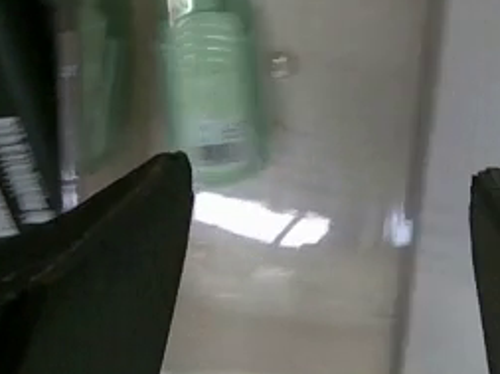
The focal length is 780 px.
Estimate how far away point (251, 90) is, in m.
0.225
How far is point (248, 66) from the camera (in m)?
0.223
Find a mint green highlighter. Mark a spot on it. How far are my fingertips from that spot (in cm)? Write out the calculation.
Where the fingertips would meet: at (326, 177), depth: about 14.9 cm
Mint green highlighter: at (210, 54), depth: about 21.8 cm
Forward = object depth - fingertip depth = 21.8 - 14.9 = 6.9 cm
Right of the fingertips: about -3.5 cm
Down from the fingertips: about -2.7 cm
Straight-line distance = sqrt(forward^2 + right^2 + down^2) = sqrt(6.9^2 + (-3.5)^2 + (-2.7)^2) = 8.2 cm
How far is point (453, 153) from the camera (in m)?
0.232
